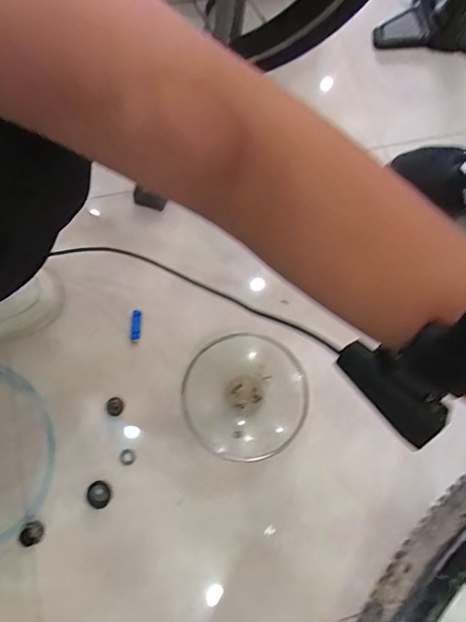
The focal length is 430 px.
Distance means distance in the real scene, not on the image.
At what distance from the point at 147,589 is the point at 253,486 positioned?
0.17 m

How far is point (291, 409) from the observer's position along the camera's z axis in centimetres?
53.6

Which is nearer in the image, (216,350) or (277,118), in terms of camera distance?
(277,118)

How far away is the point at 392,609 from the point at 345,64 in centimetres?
92.4

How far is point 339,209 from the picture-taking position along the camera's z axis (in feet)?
0.74

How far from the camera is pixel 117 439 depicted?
541 millimetres

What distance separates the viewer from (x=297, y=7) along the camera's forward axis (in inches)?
24.34

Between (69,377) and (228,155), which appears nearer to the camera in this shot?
(228,155)

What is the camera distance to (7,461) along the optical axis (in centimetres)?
52.8

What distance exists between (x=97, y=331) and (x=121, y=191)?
0.647 ft

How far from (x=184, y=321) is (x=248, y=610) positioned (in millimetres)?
350

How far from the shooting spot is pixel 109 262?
23.21 inches

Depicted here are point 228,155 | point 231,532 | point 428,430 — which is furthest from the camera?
point 231,532

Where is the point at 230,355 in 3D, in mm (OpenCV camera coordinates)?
(-3, 57, 555)

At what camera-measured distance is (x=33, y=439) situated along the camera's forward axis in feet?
1.76

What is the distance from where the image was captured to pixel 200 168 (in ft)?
0.67

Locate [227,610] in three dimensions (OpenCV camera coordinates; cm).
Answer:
(-0.6, 34.5, 50.7)

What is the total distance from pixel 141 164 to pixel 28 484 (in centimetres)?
46.5

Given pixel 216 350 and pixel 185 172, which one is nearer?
pixel 185 172

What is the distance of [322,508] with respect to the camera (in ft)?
1.81

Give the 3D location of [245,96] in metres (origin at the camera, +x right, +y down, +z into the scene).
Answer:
(0.006, -0.098, 0.197)

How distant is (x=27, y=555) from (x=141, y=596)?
0.14 meters

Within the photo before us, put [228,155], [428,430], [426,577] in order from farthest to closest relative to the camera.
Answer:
[426,577] → [428,430] → [228,155]
